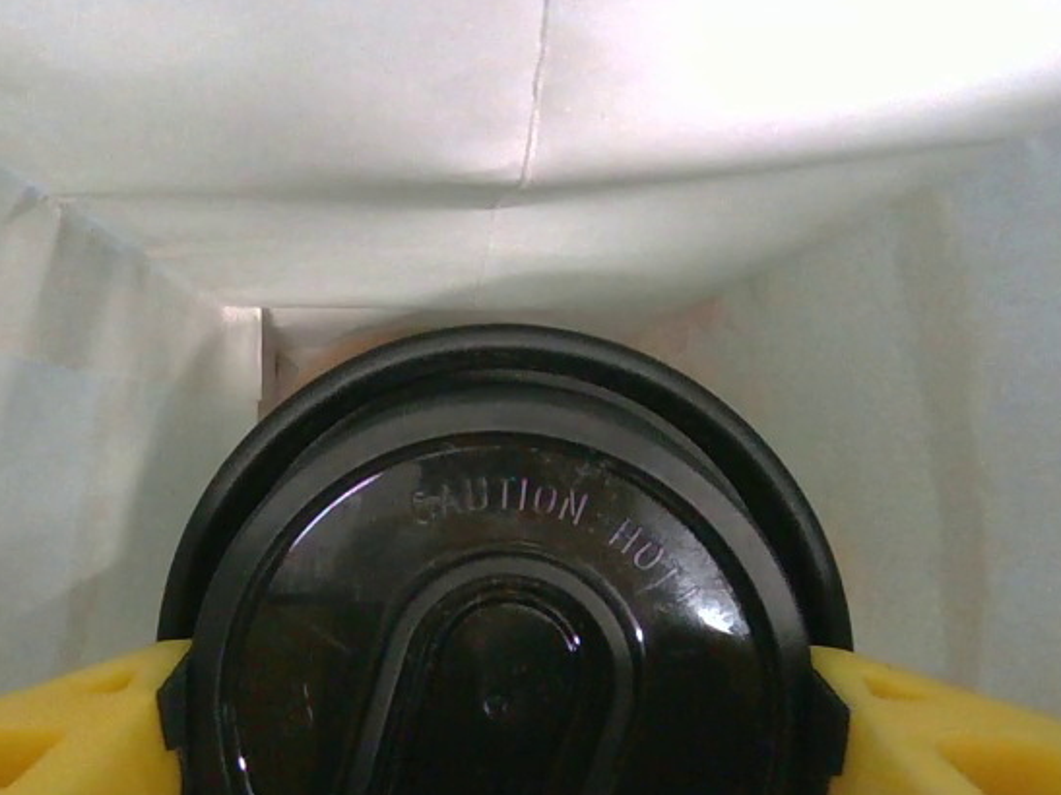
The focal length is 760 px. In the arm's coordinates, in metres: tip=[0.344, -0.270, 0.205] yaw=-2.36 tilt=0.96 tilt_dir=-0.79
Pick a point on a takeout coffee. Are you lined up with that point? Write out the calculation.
Takeout coffee: pixel (505, 629)
Going straight down, the gripper lands at: (495, 691)
Error right in the picture ≈ 0.001 m
Error up in the picture ≈ 0.005 m
Picture right, in the arm's axes = (cos(yaw), sin(yaw)) = (cos(-2.36), sin(-2.36)) = (-0.710, -0.704)
Picture up, in the arm's axes = (-sin(yaw), cos(yaw)) = (0.704, -0.710)
Move = error right · picture right + error up · picture up = 0.001 · (-0.710, -0.704) + 0.005 · (0.704, -0.710) = (0.003, -0.004) m
Target = tip + move = (0.344, -0.270) + (0.003, -0.004) = (0.347, -0.274) m
Distance to move = √(0.003² + (-0.004)²) = 0.005 m
Lined up (within 0.02 m)? 0.005 < 0.02, so yes
